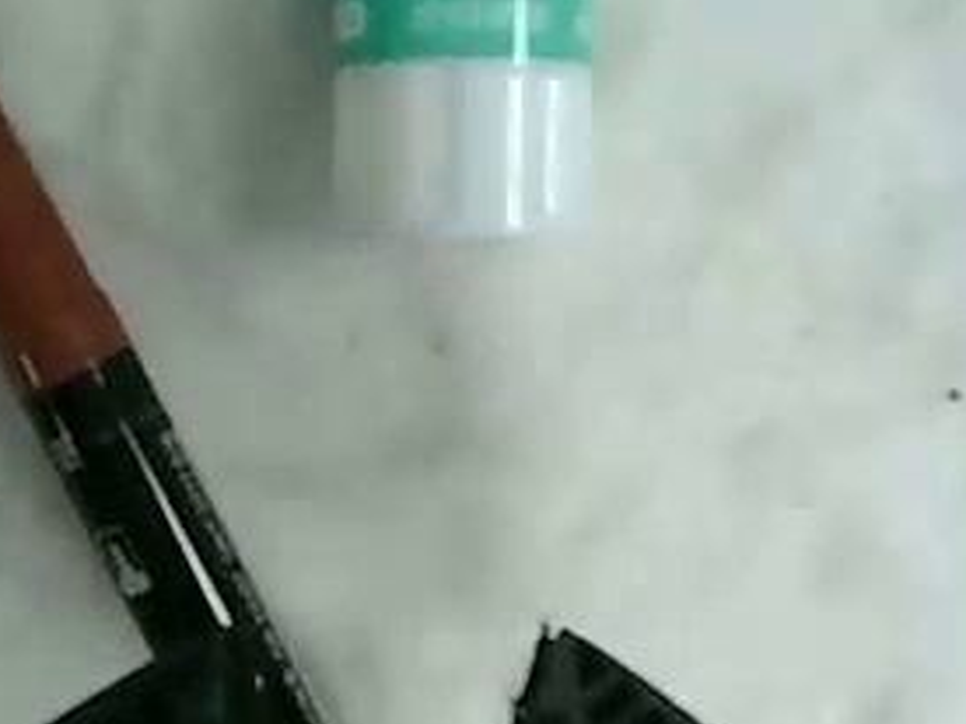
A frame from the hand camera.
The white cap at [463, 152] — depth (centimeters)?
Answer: Maybe 11.7 cm.
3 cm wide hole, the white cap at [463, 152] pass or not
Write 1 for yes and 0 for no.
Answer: 1
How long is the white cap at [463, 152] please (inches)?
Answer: Somewhere around 0.8 in.
